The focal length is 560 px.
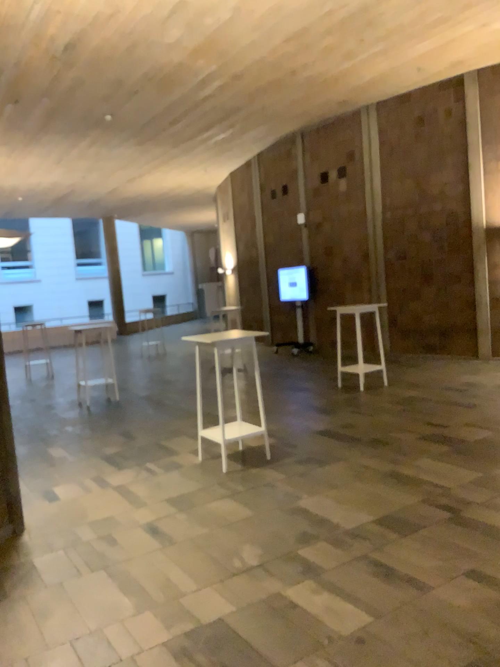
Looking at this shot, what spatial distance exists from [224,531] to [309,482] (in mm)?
991

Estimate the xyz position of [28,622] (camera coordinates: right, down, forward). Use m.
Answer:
(-1.12, 1.50, 2.84)

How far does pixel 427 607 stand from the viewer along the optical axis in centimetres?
267

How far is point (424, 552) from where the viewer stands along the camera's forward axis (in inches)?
125

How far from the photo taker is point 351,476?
445 cm

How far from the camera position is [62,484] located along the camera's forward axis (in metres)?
4.80

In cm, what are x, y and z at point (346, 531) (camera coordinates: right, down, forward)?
(61, 129, 351)

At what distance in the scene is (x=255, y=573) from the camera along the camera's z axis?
10.2ft

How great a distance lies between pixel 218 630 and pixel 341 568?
31.6 inches

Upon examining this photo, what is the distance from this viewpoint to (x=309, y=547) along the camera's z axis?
3.35m

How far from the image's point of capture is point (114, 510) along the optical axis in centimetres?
417

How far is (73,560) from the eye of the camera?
136 inches

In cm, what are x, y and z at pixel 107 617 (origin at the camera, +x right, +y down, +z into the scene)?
(-72, 147, 283)

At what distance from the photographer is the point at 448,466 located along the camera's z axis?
14.8 feet
